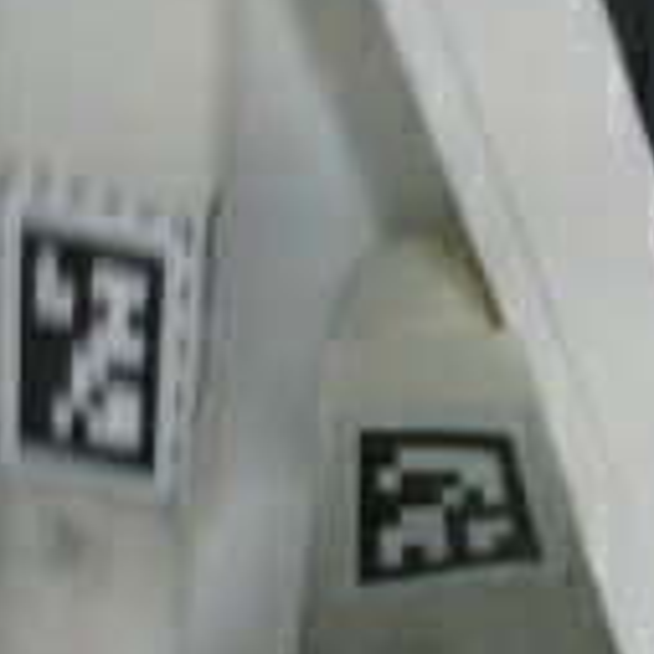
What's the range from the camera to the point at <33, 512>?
Around 13.2 cm.
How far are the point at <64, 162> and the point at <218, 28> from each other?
Straight line: 2.5 cm.
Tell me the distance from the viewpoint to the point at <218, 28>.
Its depth is about 12.1 cm.
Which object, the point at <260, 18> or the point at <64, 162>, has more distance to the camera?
The point at <260, 18>, by depth.
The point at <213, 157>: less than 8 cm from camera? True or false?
False
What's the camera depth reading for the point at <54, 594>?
About 13.5 cm from the camera.
